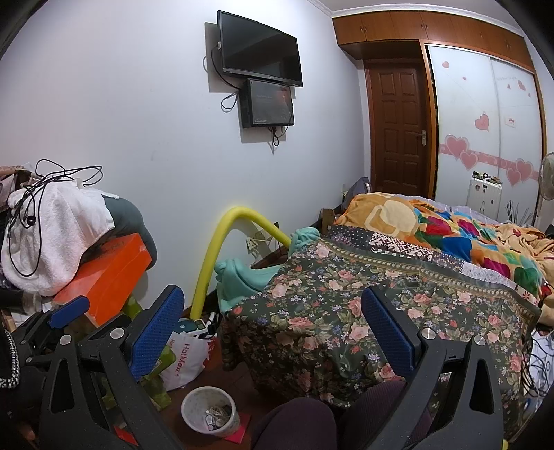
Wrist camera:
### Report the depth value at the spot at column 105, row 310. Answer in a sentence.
The distance from the camera to the spot at column 105, row 310 is 0.309 m.

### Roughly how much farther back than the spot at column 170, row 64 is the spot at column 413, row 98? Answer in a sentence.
The camera's distance to the spot at column 413, row 98 is greater than its distance to the spot at column 170, row 64 by 1.199 m.

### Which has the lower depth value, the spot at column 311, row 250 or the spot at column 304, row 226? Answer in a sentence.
In this photo, of the spot at column 311, row 250 and the spot at column 304, row 226, the one closer to the camera is the spot at column 311, row 250.

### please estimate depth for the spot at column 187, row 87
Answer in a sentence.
Along the camera's viewing axis, the spot at column 187, row 87 is 0.806 m out.

